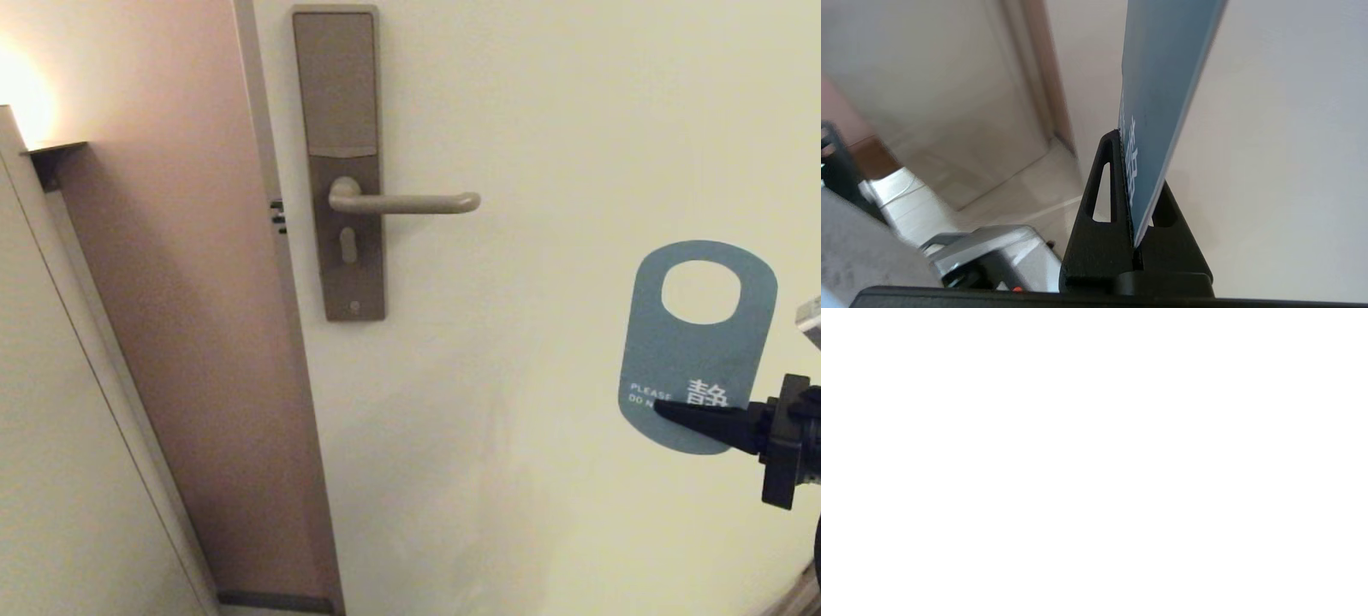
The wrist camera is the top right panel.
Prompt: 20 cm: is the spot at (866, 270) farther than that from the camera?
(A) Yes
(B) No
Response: A

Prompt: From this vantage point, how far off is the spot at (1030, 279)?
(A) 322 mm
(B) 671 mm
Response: B

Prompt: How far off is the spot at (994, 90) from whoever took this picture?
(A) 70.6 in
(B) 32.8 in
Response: B

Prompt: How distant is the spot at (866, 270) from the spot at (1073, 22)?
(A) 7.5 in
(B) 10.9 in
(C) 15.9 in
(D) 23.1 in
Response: C

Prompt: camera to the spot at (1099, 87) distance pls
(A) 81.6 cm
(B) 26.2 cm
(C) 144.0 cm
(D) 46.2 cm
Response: D

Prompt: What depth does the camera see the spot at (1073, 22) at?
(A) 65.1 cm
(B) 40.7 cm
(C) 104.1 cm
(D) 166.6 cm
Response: B

